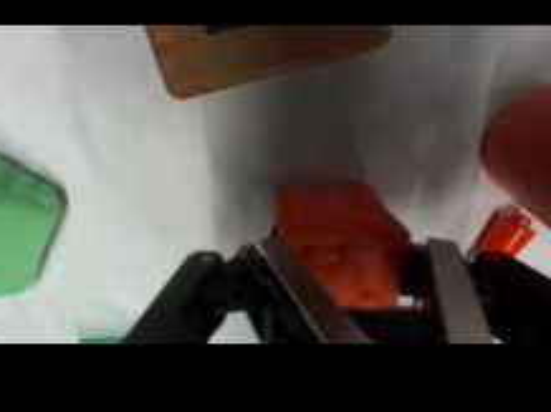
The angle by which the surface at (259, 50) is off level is 1°.
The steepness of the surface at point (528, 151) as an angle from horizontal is 82°.
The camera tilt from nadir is 23°.
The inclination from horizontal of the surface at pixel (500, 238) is 50°.
